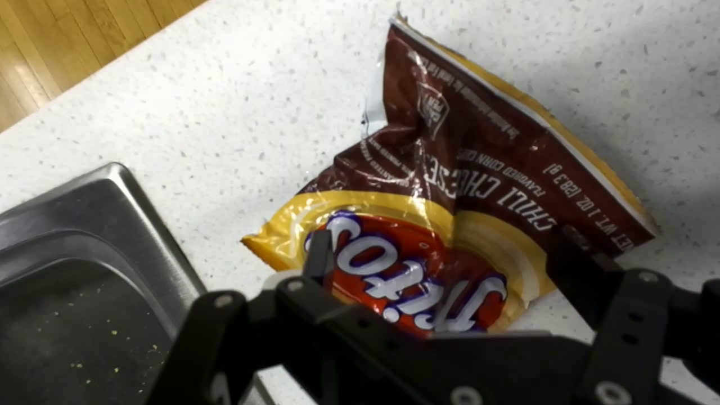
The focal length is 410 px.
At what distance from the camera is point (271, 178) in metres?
0.209

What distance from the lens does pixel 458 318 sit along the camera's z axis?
0.177 meters

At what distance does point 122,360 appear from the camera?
471 millimetres

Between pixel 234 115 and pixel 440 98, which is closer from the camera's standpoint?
pixel 440 98

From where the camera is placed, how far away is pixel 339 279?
181 mm

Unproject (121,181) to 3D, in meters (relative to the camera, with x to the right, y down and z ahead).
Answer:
(-0.133, -0.009, 0.226)

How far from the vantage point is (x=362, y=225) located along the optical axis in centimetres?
16.9

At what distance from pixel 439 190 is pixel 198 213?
140 millimetres

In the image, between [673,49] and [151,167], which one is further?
[151,167]

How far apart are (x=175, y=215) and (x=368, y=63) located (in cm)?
13.6

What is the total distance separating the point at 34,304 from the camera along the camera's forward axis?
46.6cm

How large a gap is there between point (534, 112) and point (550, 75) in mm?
31

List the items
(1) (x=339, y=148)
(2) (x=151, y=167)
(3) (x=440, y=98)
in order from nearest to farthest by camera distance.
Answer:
1. (3) (x=440, y=98)
2. (1) (x=339, y=148)
3. (2) (x=151, y=167)

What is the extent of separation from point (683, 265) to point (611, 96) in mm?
82

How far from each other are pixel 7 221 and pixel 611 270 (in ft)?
1.061

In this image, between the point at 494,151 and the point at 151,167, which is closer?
the point at 494,151

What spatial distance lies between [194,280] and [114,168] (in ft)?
0.251

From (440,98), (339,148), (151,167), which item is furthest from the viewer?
(151,167)

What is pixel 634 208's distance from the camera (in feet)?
0.489

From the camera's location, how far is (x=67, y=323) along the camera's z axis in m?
0.468

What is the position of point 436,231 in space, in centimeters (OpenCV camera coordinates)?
(2.8, 1.3, 16.0)

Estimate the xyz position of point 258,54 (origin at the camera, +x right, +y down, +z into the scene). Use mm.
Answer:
(-49, -66, 189)

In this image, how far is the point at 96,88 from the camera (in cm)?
21.3
